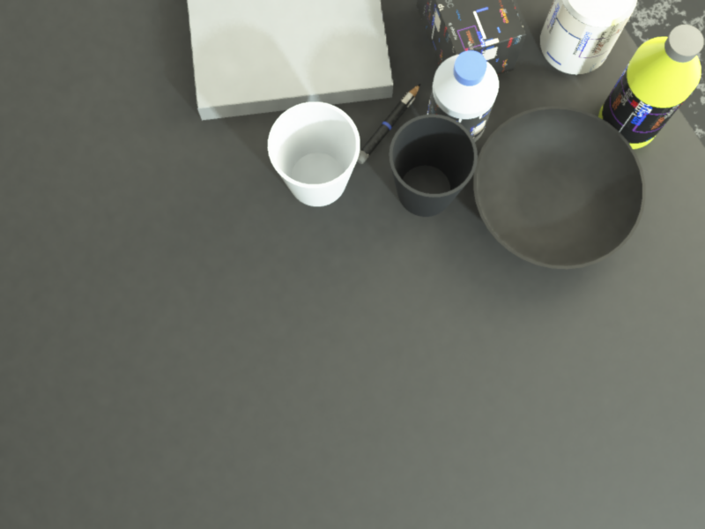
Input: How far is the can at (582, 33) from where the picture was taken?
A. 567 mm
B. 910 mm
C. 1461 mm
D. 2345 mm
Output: B.
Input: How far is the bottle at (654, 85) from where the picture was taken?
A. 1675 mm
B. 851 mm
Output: B.
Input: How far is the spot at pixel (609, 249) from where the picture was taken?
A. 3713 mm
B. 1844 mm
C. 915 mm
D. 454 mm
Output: C.
